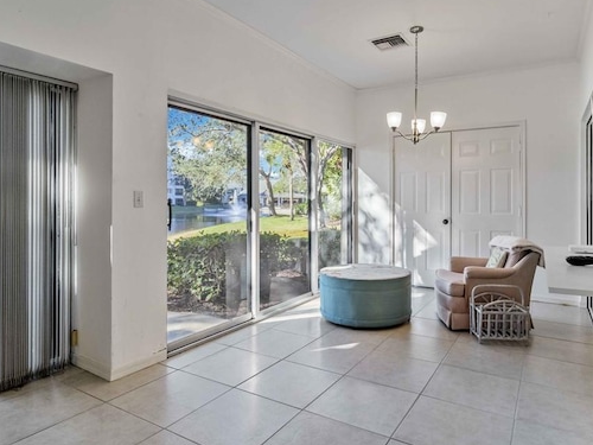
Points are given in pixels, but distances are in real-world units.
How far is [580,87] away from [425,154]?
6.24ft

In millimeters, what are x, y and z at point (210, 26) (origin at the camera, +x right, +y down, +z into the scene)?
(-748, -1710, 3475)

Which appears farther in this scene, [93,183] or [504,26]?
[504,26]

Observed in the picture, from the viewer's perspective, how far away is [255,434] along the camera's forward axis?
2116mm

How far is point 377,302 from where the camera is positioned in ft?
12.3

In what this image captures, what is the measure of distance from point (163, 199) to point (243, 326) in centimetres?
154

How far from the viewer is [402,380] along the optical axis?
2.69 meters

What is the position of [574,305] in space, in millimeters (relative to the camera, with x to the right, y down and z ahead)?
(3243, 967, 4528)

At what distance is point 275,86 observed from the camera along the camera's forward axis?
4278mm

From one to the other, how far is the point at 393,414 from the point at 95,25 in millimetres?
3050

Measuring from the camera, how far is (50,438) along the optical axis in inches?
83.5

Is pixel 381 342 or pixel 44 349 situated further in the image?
pixel 381 342

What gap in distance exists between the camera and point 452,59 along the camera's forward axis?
4.57 meters

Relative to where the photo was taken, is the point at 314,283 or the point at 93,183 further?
the point at 314,283

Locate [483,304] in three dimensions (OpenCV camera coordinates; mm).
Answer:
(1682, 735, 3524)

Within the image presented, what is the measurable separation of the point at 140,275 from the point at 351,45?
3.15m

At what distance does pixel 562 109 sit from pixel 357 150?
2661 millimetres

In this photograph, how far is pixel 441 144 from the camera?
537 cm

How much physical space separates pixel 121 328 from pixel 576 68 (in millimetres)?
5393

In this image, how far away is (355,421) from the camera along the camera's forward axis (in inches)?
86.9

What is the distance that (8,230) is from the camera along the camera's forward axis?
2.64 m

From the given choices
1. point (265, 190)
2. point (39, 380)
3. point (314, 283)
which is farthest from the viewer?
point (314, 283)

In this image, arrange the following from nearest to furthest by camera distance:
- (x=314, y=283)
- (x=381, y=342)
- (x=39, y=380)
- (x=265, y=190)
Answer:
(x=39, y=380) → (x=381, y=342) → (x=265, y=190) → (x=314, y=283)
